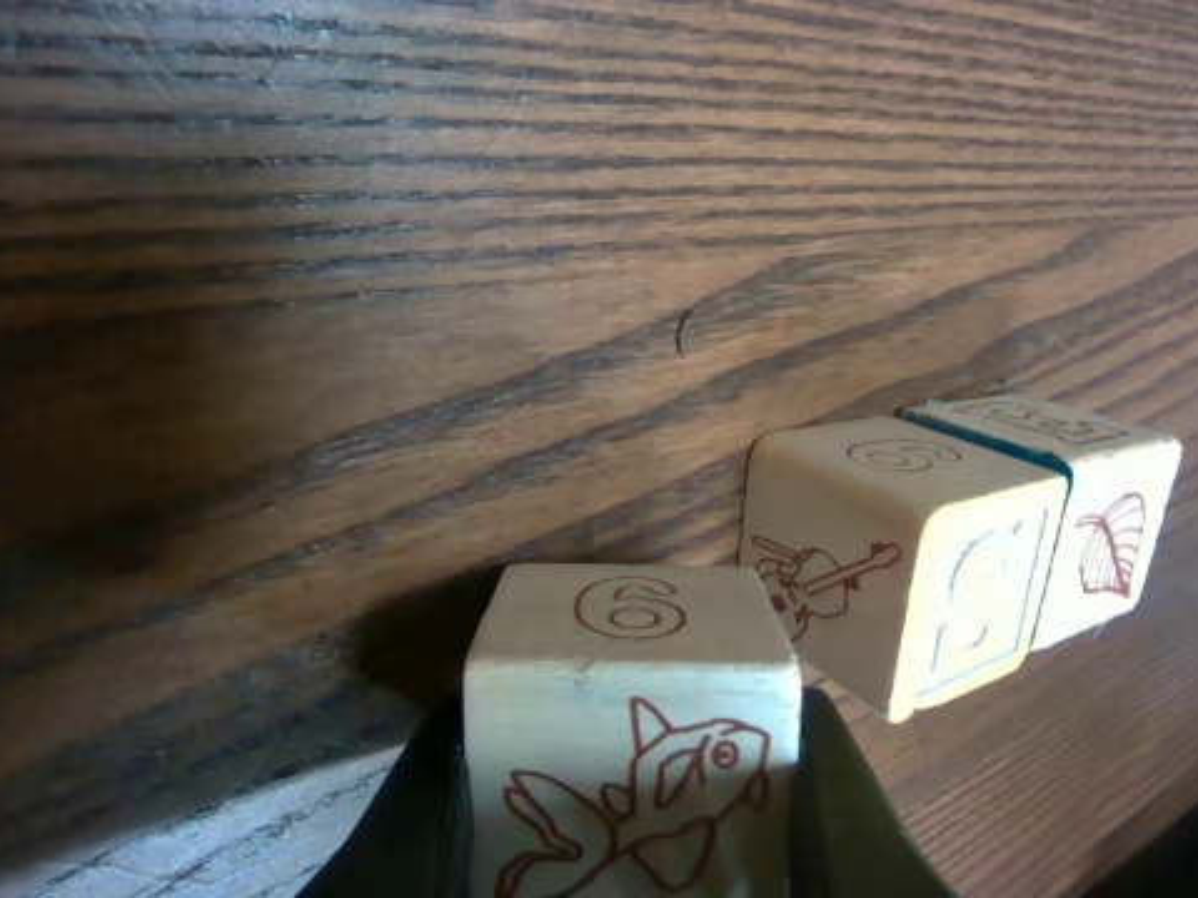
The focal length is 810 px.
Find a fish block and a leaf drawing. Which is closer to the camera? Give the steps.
Fish block: at (632, 687), depth ≈ 7.5 cm
Leaf drawing: at (1116, 527), depth ≈ 11.7 cm
Comparison: 7.5 < 11.7
Closer to the camera: fish block
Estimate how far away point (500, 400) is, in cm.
9.3
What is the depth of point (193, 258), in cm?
7.3
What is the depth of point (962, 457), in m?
0.110
